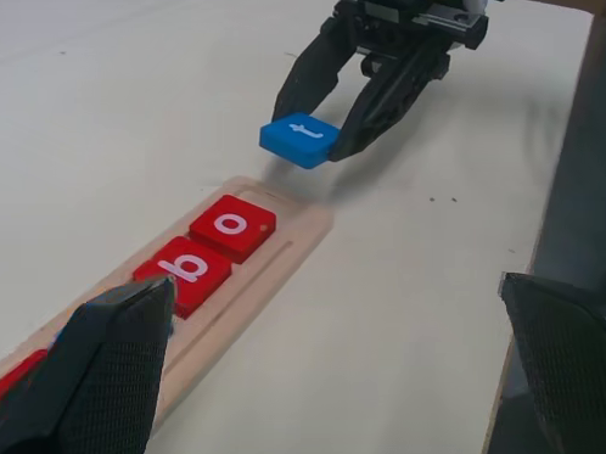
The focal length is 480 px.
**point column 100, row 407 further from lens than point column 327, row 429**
no

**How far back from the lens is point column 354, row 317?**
8.3 inches

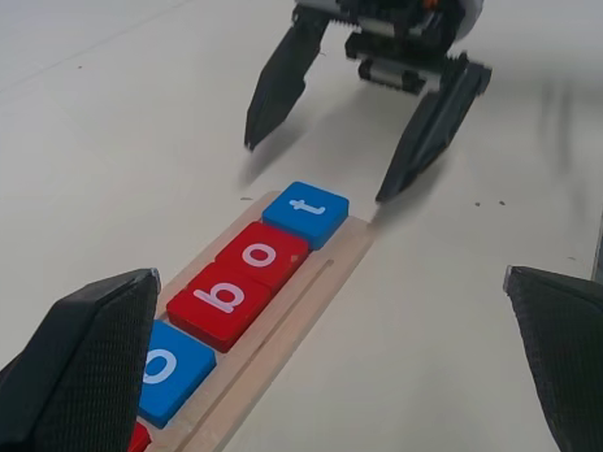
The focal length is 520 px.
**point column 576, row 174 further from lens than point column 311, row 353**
yes

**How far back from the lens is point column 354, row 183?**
11.3 inches

